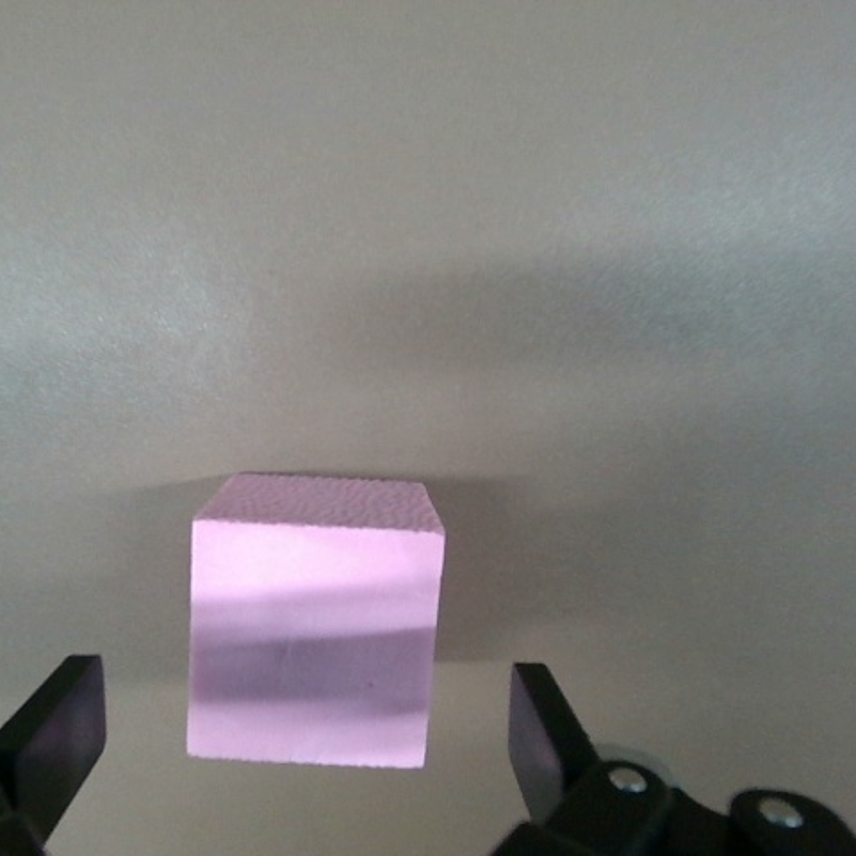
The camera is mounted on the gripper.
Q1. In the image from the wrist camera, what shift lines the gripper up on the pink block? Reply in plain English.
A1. I'd say 0.2 cm to the right and 2.9 cm up.

